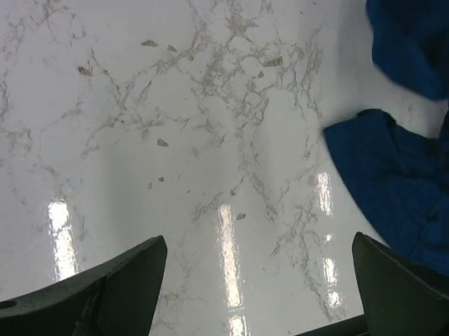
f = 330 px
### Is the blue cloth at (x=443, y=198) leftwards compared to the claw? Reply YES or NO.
NO

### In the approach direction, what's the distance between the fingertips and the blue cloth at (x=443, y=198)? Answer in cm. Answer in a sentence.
Along the gripper's pointing direction, the blue cloth at (x=443, y=198) lies ahead of the fingertips by 20.6 cm.

